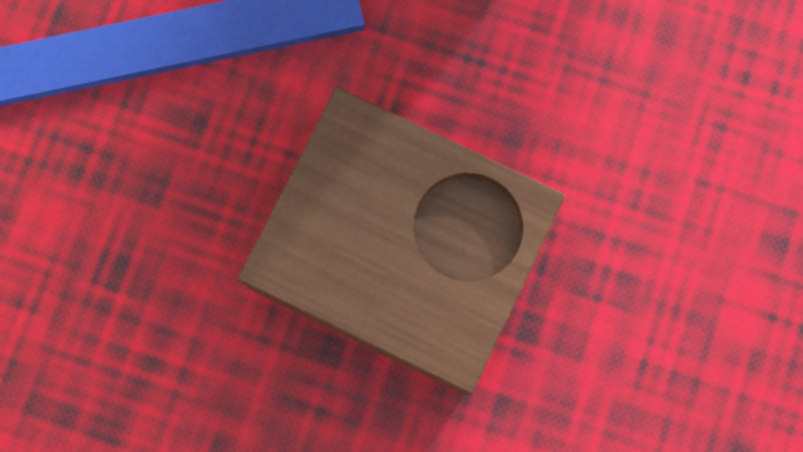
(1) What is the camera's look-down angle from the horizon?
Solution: Approximately 81 deg.
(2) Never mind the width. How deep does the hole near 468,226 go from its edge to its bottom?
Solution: Approximately 7 mm.
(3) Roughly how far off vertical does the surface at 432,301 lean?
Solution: Approximately 90 deg.
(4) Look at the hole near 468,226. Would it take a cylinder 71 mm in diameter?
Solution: No.
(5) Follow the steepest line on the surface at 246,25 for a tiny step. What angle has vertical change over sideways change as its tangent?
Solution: Approximately 0 deg.
